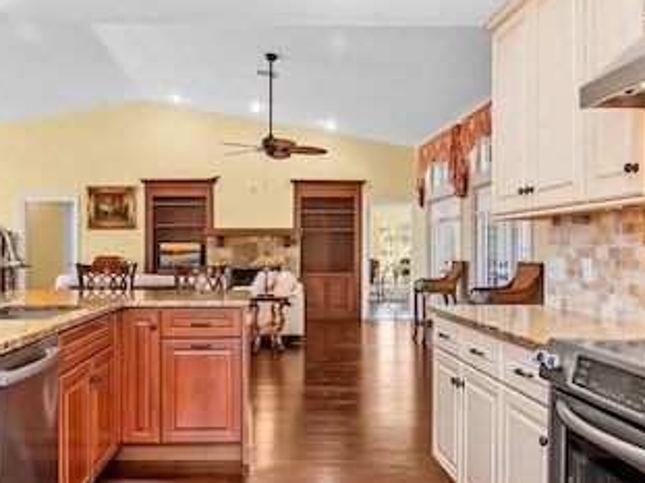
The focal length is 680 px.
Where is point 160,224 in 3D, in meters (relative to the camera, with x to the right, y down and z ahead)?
(-2.76, -0.27, 11.40)

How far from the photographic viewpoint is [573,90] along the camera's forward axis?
2619mm

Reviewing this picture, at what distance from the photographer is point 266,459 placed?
3762 millimetres

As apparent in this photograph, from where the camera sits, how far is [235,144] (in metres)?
11.3

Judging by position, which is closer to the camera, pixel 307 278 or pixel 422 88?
pixel 422 88

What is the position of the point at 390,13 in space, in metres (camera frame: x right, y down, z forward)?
(0.32, -1.08, 3.28)

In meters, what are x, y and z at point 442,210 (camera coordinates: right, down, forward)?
(1.78, -0.46, 10.28)

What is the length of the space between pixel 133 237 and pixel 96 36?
431 cm

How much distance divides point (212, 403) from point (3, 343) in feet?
5.85

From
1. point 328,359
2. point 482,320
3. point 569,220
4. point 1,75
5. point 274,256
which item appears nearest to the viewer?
point 482,320

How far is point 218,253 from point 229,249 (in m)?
0.18

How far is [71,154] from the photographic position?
11.3 metres

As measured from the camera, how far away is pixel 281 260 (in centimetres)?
1115

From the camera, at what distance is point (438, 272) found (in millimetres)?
10591

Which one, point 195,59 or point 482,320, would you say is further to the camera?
point 195,59

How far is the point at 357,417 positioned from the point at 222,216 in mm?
7098

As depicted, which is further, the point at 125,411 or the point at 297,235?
the point at 297,235

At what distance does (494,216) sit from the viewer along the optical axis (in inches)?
133

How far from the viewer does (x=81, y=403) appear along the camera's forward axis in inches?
112

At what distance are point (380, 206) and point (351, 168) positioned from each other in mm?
840

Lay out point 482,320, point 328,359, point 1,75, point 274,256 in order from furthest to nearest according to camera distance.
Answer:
1. point 274,256
2. point 1,75
3. point 328,359
4. point 482,320

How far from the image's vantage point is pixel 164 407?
3.60 m

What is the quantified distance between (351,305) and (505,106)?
8237mm
